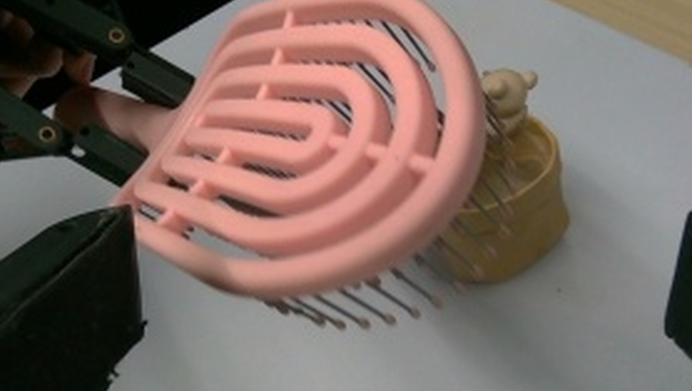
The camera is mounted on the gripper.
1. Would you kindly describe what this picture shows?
A dark gripper holds a pink vented hairbrush over a white surface, with a yellowish container topped by a small bear-like figure partly hidden behind it.
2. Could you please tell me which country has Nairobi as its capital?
Kenya
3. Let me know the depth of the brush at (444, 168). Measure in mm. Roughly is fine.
93mm
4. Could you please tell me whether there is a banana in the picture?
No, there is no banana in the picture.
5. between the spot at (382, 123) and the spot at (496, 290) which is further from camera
the spot at (496, 290)
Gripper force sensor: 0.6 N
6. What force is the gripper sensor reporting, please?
0.6 N
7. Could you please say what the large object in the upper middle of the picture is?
It is a pink hairbrush with a vented head.
